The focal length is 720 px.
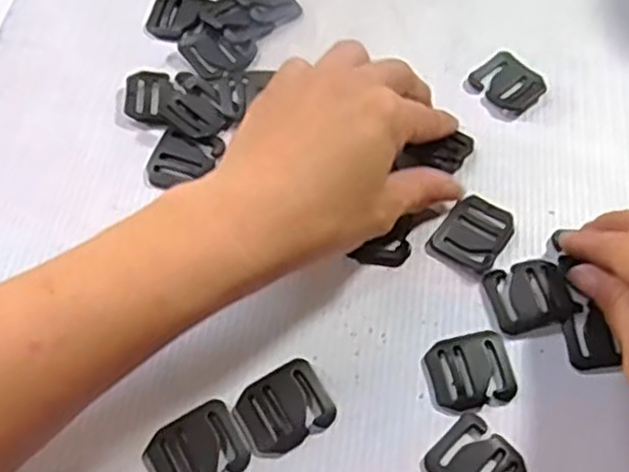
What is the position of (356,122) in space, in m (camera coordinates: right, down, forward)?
(0.016, -0.043, 0.277)

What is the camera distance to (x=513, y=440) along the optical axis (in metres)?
0.291

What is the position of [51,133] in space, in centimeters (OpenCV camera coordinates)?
(-12.8, -5.0, 36.0)

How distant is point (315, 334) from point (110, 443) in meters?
0.093

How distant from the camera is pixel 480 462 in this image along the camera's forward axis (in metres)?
0.284

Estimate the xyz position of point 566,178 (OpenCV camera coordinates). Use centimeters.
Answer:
(12.5, -2.9, 35.3)

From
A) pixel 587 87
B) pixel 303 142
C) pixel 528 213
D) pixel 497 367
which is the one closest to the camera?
pixel 303 142

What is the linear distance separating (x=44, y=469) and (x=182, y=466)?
0.053 meters

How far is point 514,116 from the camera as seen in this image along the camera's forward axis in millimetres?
370

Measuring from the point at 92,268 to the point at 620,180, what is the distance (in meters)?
0.252

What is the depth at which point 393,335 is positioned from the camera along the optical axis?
1.026 ft

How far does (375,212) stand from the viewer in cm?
28.9

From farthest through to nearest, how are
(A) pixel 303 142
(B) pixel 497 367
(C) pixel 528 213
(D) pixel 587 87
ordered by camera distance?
1. (D) pixel 587 87
2. (C) pixel 528 213
3. (B) pixel 497 367
4. (A) pixel 303 142

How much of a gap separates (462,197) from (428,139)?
38 millimetres

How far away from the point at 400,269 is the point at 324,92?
9.0 centimetres

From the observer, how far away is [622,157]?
0.357 m

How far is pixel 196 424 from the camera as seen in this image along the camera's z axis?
0.292 meters

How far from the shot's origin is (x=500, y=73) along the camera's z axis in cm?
37.9

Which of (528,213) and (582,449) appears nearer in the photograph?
(582,449)

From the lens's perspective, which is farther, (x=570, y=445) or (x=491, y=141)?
(x=491, y=141)

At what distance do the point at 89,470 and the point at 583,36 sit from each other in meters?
0.328

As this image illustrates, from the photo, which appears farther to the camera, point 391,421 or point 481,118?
point 481,118

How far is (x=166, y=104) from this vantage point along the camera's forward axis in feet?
1.175
